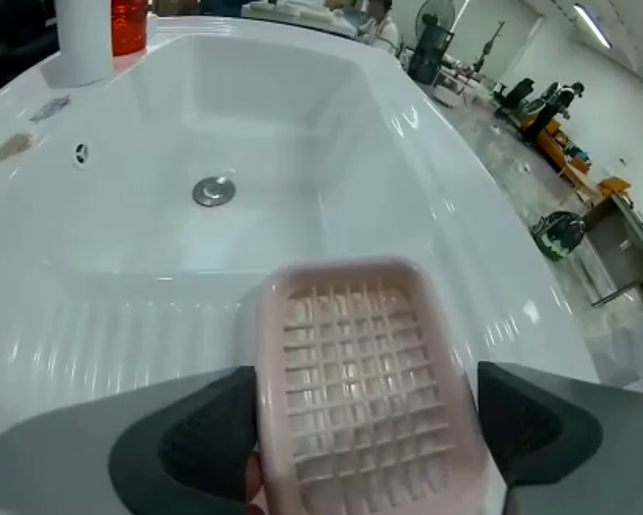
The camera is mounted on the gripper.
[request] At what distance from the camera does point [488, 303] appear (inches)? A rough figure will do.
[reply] 4
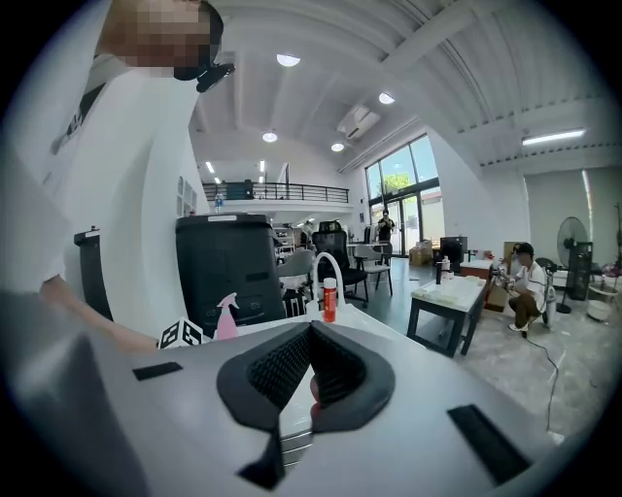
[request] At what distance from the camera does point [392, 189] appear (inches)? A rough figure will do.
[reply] 200
